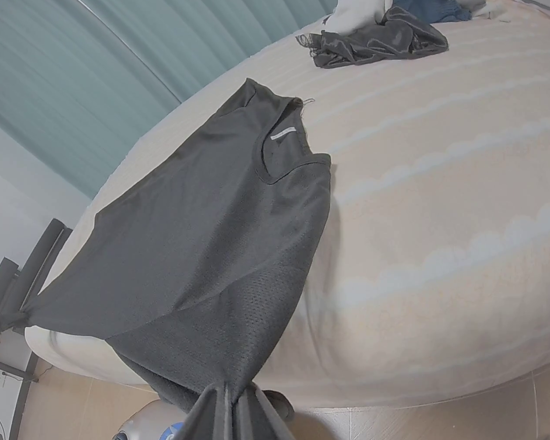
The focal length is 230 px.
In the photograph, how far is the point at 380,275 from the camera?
0.13 m

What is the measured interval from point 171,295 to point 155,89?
1.88 metres

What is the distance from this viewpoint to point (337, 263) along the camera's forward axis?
0.476 ft

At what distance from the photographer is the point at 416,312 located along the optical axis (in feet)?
0.36

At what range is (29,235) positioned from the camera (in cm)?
144.1

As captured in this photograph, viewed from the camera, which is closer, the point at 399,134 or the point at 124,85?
the point at 399,134

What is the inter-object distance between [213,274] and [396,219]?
0.14m

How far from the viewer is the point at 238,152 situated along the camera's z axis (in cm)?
30.1

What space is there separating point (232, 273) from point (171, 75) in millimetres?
1830

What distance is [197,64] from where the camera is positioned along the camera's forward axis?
1419mm

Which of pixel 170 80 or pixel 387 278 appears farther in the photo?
pixel 170 80

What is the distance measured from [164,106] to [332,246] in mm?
1932

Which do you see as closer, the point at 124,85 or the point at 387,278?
the point at 387,278

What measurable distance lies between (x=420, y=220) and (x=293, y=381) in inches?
5.54

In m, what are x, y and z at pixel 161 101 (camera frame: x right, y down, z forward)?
(-0.831, -0.965, 1.574)

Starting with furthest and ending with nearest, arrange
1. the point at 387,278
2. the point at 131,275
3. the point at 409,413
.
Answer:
1. the point at 409,413
2. the point at 131,275
3. the point at 387,278

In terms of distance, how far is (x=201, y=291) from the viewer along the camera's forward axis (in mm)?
170

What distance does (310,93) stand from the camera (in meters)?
0.35

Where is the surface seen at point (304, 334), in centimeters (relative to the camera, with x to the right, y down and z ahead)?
(2.0, 6.9, 13.1)

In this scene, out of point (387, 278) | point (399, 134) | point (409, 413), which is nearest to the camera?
point (387, 278)

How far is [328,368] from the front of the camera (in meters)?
0.13

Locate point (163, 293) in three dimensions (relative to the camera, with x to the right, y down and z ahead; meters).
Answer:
(-0.104, 0.067, 0.188)

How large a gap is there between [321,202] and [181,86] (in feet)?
5.95
